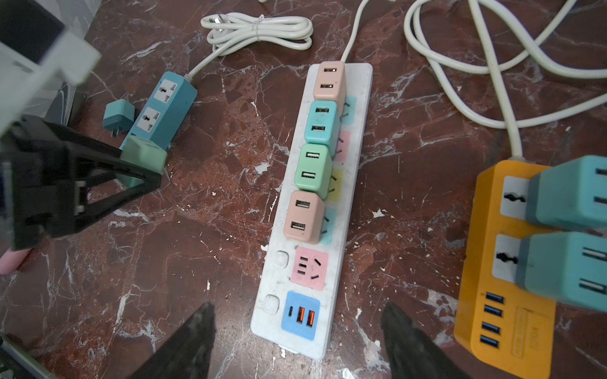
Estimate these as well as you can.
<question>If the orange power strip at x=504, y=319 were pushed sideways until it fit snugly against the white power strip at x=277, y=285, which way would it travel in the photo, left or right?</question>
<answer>Left.</answer>
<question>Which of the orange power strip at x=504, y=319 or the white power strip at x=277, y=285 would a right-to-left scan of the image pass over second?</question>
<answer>The white power strip.</answer>
